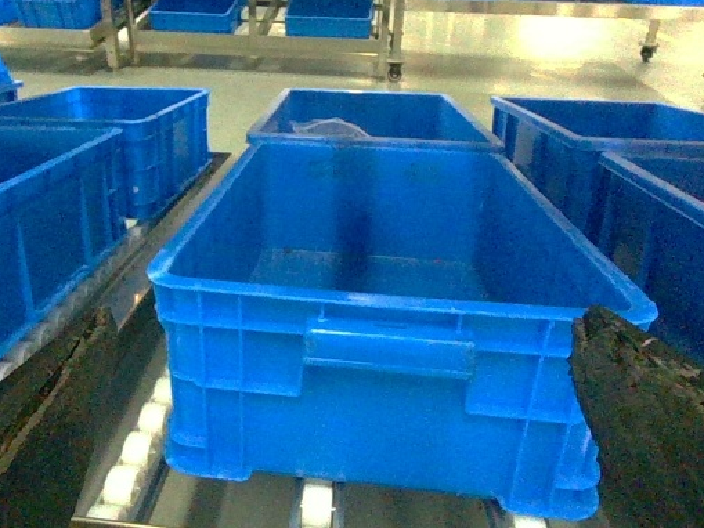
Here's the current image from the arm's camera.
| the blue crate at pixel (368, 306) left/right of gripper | right |
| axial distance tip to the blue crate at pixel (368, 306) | 182 mm |
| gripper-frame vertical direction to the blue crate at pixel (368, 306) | down |
